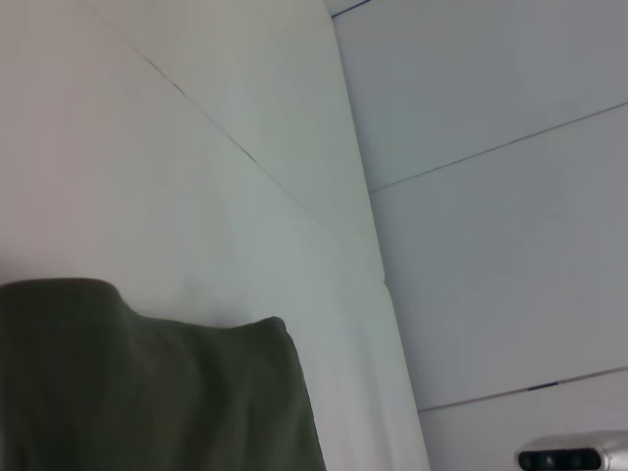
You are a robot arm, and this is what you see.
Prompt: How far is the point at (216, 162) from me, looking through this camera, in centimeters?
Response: about 48.5 centimeters

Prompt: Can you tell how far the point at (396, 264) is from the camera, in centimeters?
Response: about 98.4 centimeters

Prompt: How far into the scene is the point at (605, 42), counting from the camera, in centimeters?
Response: about 95.0 centimeters

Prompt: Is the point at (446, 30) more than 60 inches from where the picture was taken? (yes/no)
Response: no

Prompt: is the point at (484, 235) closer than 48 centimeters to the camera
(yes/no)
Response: no

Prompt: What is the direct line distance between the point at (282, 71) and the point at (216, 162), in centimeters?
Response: about 30.6 centimeters

